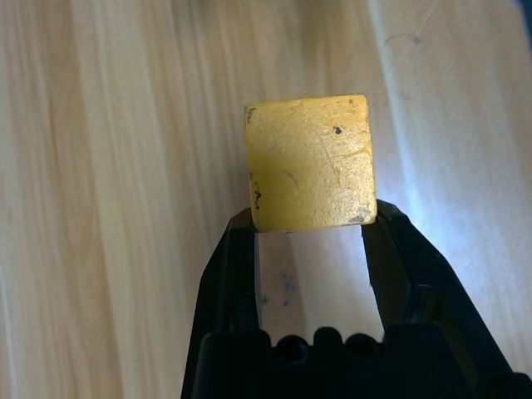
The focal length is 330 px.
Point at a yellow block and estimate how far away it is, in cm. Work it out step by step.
Position in the image: (309, 145)
Endpoints: (305, 98), (316, 228)
Span in the image = √((316 - 305)² + (228 - 98)²) = 130 px
Physical span ≈ 3.9 cm
Depth = focal length · physical span / span in the image = 330 · 3.9 / 130 = 9.9 cm
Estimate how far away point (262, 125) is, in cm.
9.8
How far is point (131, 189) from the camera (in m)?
0.240
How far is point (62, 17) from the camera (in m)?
0.255
